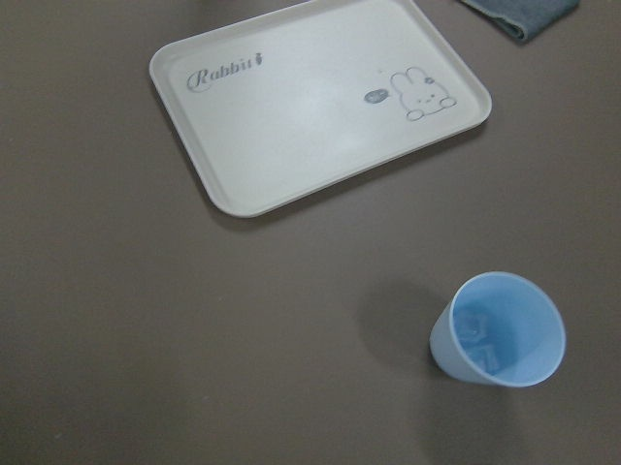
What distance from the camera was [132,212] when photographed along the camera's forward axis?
406 mm

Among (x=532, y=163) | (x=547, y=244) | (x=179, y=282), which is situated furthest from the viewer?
(x=532, y=163)

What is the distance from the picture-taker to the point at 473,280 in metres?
0.309

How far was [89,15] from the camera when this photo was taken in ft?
1.630

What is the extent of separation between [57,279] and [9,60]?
0.257 meters

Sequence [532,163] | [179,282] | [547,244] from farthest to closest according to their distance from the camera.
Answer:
[532,163] → [547,244] → [179,282]

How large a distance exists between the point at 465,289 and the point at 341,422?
13.9 cm

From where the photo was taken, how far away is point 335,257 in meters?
0.400

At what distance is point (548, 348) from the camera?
1.006ft

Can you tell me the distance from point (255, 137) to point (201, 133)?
0.053m

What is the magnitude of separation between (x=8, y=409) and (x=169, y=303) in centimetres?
13.8

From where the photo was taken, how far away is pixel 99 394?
0.345m

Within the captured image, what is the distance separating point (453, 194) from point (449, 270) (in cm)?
7.9

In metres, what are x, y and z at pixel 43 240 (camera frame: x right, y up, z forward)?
(-0.232, -0.005, 0.391)

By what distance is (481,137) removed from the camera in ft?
1.511

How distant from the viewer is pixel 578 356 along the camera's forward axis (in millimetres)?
376

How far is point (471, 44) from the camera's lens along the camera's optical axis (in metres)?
0.512

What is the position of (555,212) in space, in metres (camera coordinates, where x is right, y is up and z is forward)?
(0.233, 0.022, 0.430)

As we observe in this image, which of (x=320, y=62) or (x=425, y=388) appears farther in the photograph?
(x=320, y=62)

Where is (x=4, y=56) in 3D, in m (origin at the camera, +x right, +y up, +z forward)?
(-0.320, 0.187, 0.468)

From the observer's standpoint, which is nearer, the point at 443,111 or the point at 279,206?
the point at 279,206

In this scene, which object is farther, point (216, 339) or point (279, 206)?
point (279, 206)

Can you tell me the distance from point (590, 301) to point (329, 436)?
0.256 metres
